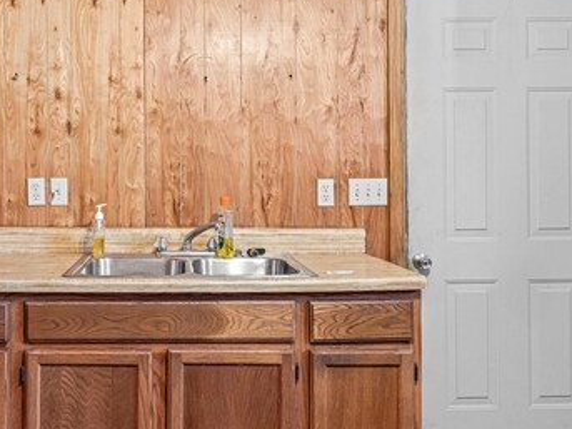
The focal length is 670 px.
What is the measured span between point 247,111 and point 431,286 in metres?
1.05

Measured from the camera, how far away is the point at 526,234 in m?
2.95

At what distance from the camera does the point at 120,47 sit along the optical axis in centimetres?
268

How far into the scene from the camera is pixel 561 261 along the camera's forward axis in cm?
298

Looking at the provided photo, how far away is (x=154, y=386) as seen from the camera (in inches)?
83.6

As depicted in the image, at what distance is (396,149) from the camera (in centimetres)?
285

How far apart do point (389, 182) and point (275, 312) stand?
3.12 ft

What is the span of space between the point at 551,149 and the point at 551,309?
665 mm

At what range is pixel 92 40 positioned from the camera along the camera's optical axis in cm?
266

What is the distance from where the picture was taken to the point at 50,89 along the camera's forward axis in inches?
104

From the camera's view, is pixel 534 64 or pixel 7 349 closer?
pixel 7 349

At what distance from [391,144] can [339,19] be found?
566 mm

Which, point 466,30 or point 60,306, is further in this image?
point 466,30

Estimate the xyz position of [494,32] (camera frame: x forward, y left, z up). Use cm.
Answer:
(287, -86, 76)

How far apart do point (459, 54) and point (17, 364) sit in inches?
82.5

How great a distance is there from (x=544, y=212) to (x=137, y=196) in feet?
5.57

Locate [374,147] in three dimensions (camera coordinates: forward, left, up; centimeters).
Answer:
(286, -36, 28)

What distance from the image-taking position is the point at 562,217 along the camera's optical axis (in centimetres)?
297

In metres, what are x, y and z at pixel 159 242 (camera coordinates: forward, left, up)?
(2.65, 0.51, -0.11)

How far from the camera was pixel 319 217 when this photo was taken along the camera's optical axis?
2.84 metres
